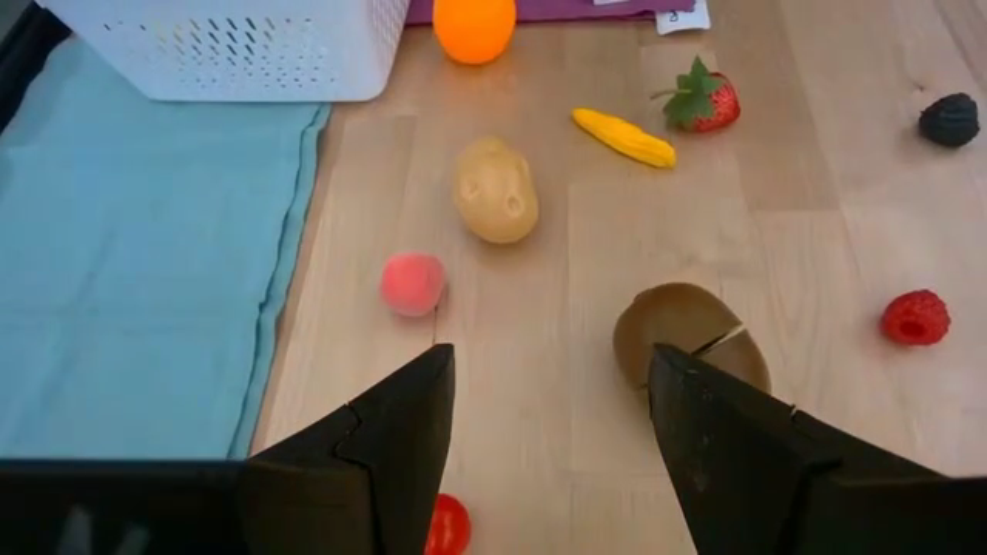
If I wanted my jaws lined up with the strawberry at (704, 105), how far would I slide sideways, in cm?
right: 9.9 centimetres
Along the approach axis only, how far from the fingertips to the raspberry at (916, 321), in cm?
around 9.8 centimetres
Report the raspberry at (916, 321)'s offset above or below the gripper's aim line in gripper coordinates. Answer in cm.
down: 3.3 centimetres
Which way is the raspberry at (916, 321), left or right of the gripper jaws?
right
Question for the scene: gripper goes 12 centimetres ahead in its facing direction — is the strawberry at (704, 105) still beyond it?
yes
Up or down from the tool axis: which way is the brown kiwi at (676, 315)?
down
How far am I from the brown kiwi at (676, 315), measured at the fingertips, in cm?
around 10.2 centimetres
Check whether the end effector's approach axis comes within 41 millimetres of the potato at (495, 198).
yes
